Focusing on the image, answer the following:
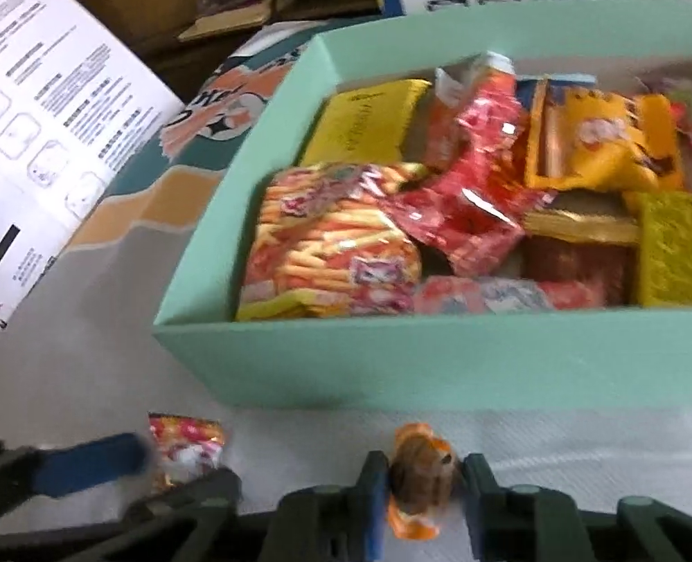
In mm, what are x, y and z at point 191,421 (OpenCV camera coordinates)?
(-66, 56, 202)

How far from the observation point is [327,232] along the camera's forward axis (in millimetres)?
207

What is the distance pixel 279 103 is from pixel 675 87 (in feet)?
0.787

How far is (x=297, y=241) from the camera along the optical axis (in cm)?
20.9

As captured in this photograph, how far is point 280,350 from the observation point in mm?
171

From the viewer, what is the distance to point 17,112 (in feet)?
1.265

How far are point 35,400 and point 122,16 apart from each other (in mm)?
648

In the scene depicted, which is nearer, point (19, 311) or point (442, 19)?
point (442, 19)

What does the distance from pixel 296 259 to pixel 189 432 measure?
83mm

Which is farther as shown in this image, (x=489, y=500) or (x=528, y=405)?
(x=528, y=405)

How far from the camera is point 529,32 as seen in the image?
11.44 inches

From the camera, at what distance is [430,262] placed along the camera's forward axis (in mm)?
217

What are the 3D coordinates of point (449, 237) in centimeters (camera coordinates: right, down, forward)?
(4.3, -1.8, 21.1)

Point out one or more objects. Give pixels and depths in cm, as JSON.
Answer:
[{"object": "green box", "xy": [545, 364], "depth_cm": 14.7}, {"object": "orange jelly cup", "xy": [420, 488], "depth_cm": 13.2}]

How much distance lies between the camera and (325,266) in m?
0.209

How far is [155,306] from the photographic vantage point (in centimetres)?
28.5

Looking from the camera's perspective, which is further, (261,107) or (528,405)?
(261,107)

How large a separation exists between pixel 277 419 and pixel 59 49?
0.445 metres
